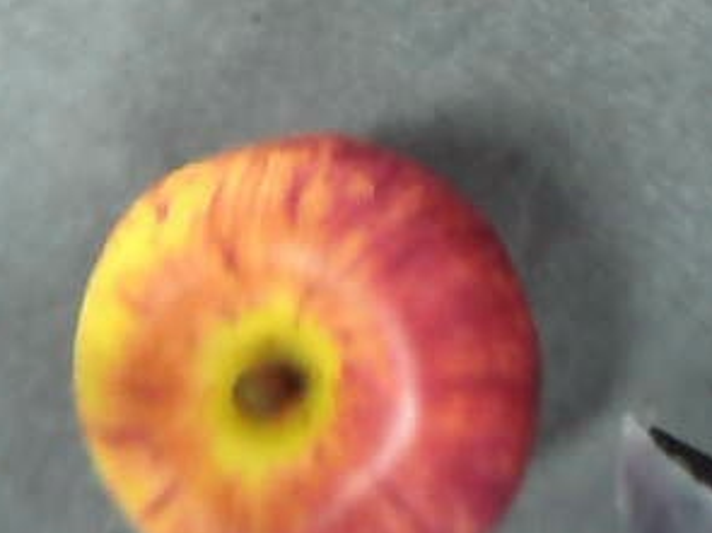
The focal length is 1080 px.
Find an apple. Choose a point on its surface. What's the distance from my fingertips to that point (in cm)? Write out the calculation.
Where the fingertips would meet: pixel (259, 450), depth ~ 13.4 cm
Apple: pixel (307, 365), depth ~ 14.6 cm
Forward = object depth - fingertip depth = 14.6 - 13.4 = 1.2 cm
Right of the fingertips ~ 0.6 cm
Down from the fingertips ~ -0.9 cm
Distance = sqrt(forward**2 + right**2 + down**2) = sqrt(1.2**2 + 0.6**2 + (-0.9)**2) = 1.6 cm
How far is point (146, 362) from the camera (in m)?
0.149
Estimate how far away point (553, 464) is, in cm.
19.5
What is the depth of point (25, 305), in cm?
22.0
